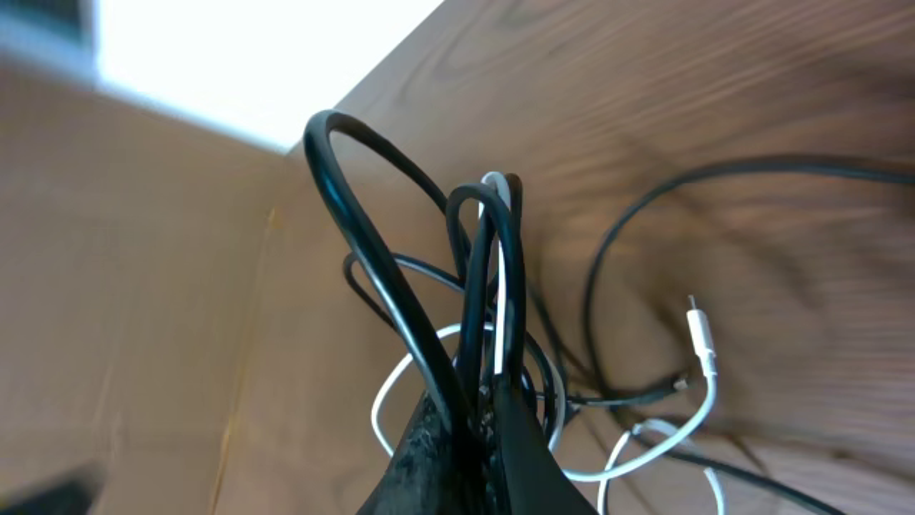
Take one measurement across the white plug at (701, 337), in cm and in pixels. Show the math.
True size: about 3.9 cm
Opposite edges: (692, 296), (710, 376)
Apparent size = sqrt((710 - 692)^2 + (376 - 296)^2) = 82 px
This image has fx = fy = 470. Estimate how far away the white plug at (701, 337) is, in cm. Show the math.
Depth = focal length * true size / apparent size = 470 * 3.9 / 82 = 22.4 cm
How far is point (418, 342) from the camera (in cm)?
8.1
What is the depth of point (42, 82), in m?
0.78
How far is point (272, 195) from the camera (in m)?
0.99
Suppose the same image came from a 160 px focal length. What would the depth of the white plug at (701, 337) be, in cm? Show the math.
Depth = focal length * true size / apparent size = 160 * 3.9 / 82 = 7.6 cm
